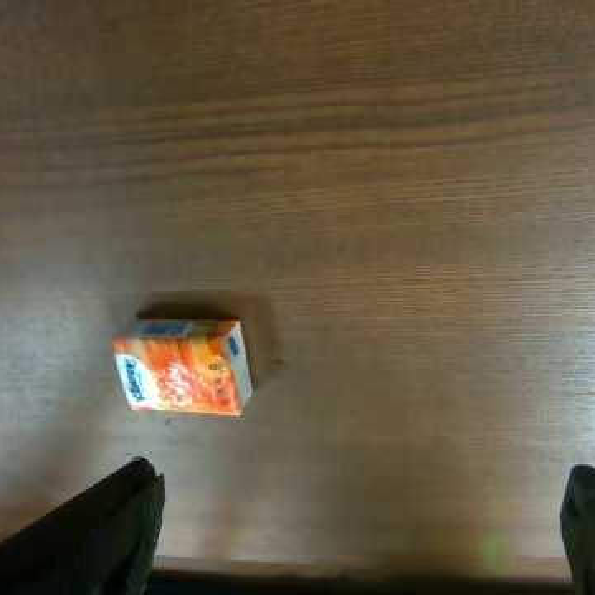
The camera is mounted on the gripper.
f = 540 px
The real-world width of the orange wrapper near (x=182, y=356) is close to 2in.
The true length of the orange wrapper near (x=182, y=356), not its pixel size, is 3in.
